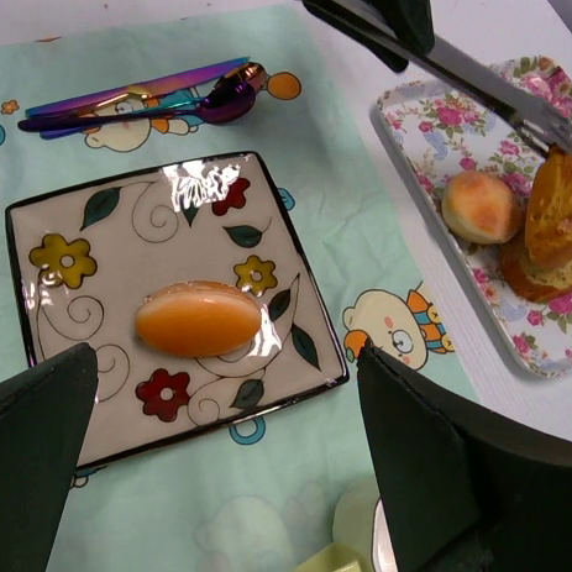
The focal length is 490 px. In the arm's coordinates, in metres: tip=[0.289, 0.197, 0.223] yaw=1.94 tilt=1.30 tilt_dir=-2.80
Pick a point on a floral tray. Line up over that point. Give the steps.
Floral tray: at (94, 246)
Going straight down, the gripper lands at: (205, 444)
Error right in the picture ~ -0.094 m
Error up in the picture ~ 0.146 m
Picture right, in the arm's axes = (cos(yaw), sin(yaw)) = (cos(1.94), sin(1.94)) = (-0.361, 0.933)
Picture up, in the arm's axes = (-sin(yaw), cos(yaw)) = (-0.933, -0.361)
Move = error right * picture right + error up * picture up = -0.094 * (-0.361, 0.933) + 0.146 * (-0.933, -0.361) = (-0.102, -0.140) m
New position = tip + move = (0.289, 0.197) + (-0.102, -0.140) = (0.187, 0.057) m
Distance to move = sqrt((-0.102)**2 + (-0.140)**2) = 0.173 m
Lined up already (within 0.02 m)? 0.173 >= 0.02, so no
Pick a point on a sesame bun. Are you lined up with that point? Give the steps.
Sesame bun: at (482, 211)
Going straight down, the gripper lands at: (205, 444)
Error right in the picture ~ 0.209 m
Error up in the picture ~ 0.177 m
Picture right, in the arm's axes = (cos(yaw), sin(yaw)) = (cos(1.94), sin(1.94)) = (-0.361, 0.933)
Picture up, in the arm's axes = (-sin(yaw), cos(yaw)) = (-0.933, -0.361)
Move = error right * picture right + error up * picture up = 0.209 * (-0.361, 0.933) + 0.177 * (-0.933, -0.361) = (-0.241, 0.131) m
New position = tip + move = (0.289, 0.197) + (-0.241, 0.131) = (0.048, 0.328) m
Distance to move = sqrt((-0.241)**2 + 0.131**2) = 0.274 m
Lined up (within 0.02 m)? 0.274 >= 0.02, so no
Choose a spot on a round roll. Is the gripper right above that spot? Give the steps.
Round roll: at (193, 319)
Going straight down, the gripper lands at: (205, 444)
Error right in the picture ~ -0.013 m
Error up in the picture ~ 0.072 m
Picture right, in the arm's axes = (cos(yaw), sin(yaw)) = (cos(1.94), sin(1.94)) = (-0.361, 0.933)
Picture up, in the arm's axes = (-sin(yaw), cos(yaw)) = (-0.933, -0.361)
Move = error right * picture right + error up * picture up = -0.013 * (-0.361, 0.933) + 0.072 * (-0.933, -0.361) = (-0.062, -0.038) m
New position = tip + move = (0.289, 0.197) + (-0.062, -0.038) = (0.227, 0.159) m
Distance to move = sqrt((-0.062)**2 + (-0.038)**2) = 0.073 m
Lined up (within 0.02 m)? 0.073 >= 0.02, so no
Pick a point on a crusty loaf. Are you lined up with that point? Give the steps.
Crusty loaf: at (561, 220)
Going straight down, the gripper lands at: (205, 444)
Error right in the picture ~ 0.248 m
Error up in the picture ~ 0.153 m
Picture right, in the arm's axes = (cos(yaw), sin(yaw)) = (cos(1.94), sin(1.94)) = (-0.361, 0.933)
Picture up, in the arm's axes = (-sin(yaw), cos(yaw)) = (-0.933, -0.361)
Move = error right * picture right + error up * picture up = 0.248 * (-0.361, 0.933) + 0.153 * (-0.933, -0.361) = (-0.232, 0.176) m
New position = tip + move = (0.289, 0.197) + (-0.232, 0.176) = (0.057, 0.373) m
Distance to move = sqrt((-0.232)**2 + 0.176**2) = 0.291 m
Lined up (within 0.02 m)? 0.291 >= 0.02, so no
